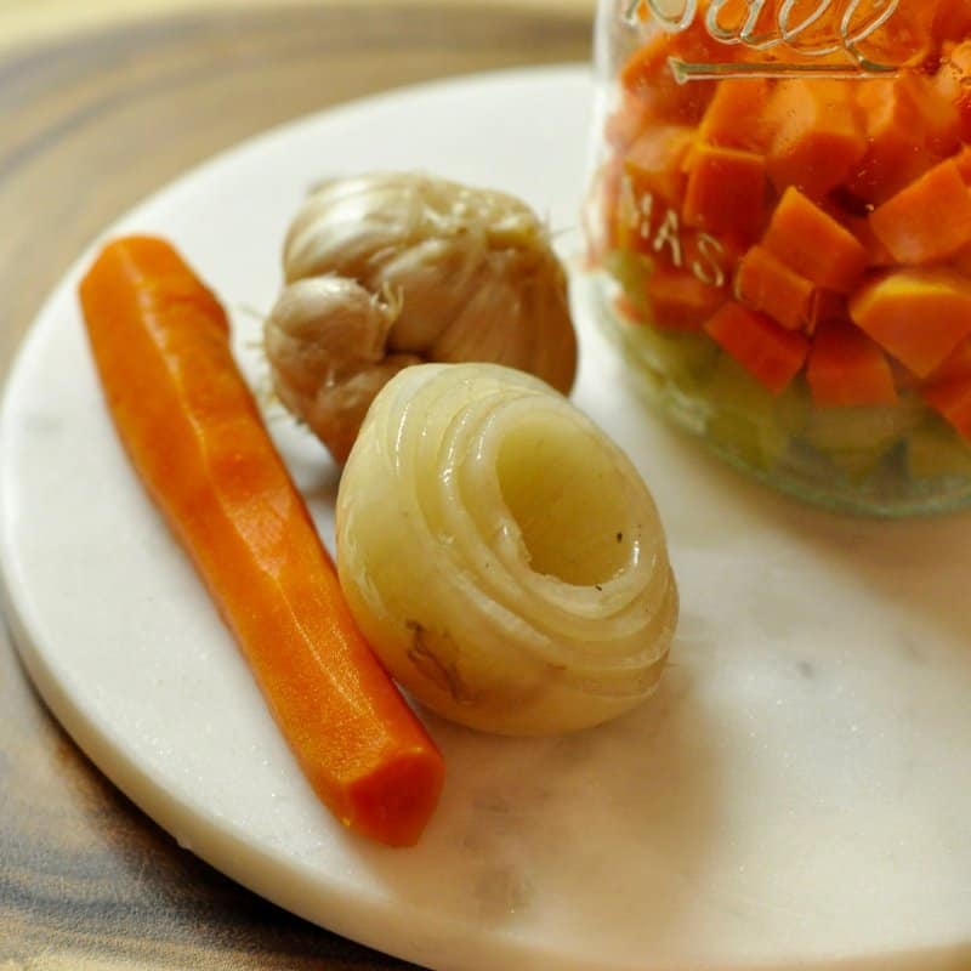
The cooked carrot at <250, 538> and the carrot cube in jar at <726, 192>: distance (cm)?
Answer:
10.2 cm
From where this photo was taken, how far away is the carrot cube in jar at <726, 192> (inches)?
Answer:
14.7 in
